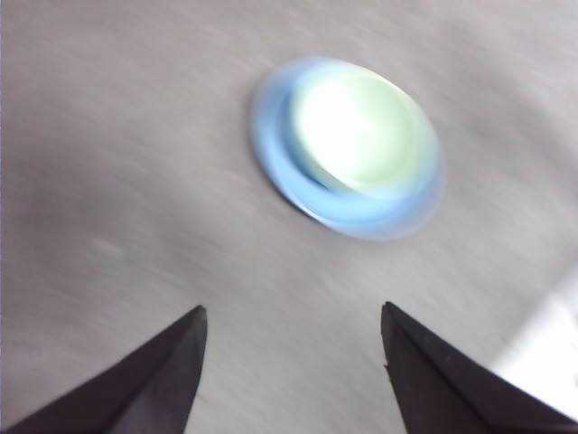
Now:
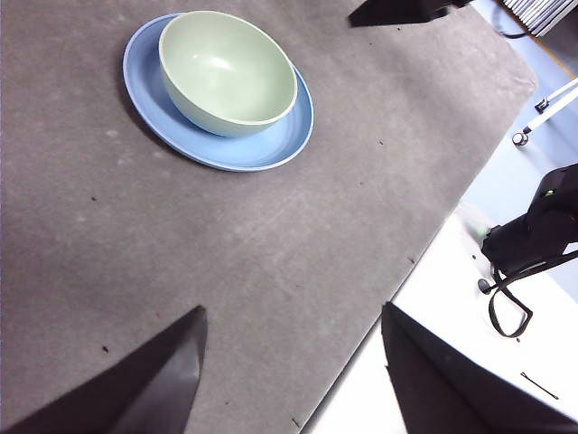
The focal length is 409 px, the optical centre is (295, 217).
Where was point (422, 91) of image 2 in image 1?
[556, 156]
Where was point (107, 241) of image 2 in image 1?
[219, 292]
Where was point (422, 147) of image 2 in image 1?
[547, 222]
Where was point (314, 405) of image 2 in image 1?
out of view
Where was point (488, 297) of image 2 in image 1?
out of view
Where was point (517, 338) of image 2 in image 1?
out of view
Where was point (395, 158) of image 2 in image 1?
[515, 232]
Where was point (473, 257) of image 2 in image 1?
out of view
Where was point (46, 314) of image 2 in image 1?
hidden
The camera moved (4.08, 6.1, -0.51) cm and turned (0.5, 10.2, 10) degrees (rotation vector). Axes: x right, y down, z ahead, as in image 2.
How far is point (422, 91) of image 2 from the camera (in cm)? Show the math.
In image 1: (556, 156)
Lens distortion: small
With the camera's turn undone = (556, 156) rotated by (-0.5, -10.2, -10) degrees = (451, 130)
Shift in y = 130 − 91 = 39 px
Pixels from centre = 130 − 217 = -87 px
Depth = (focal length × move down − pixels from centre × move ahead) ÷ shift = (409 × 6.1 − (-87) × (-0.51)) ÷ 39 = (2494.9 − 44.37) ÷ 39 = 2450.53 ÷ 39 = 62.8 cm
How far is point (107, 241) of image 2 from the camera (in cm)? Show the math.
In image 1: (219, 292)
Lens distortion: small
With the camera's turn undone = (219, 292) rotated by (-0.5, -10.2, -10) degrees = (156, 319)
Shift in y = 319 − 241 = 78 px
Pixels from centre = 319 − 217 = 102 px
Depth = (focal length × move down − pixels from centre × move ahead) ÷ shift = (409 × 6.1 − 102 × (-0.51)) ÷ 78 = (2494.9 − (-52.02)) ÷ 78 = 2546.92 ÷ 78 = 32.7 cm
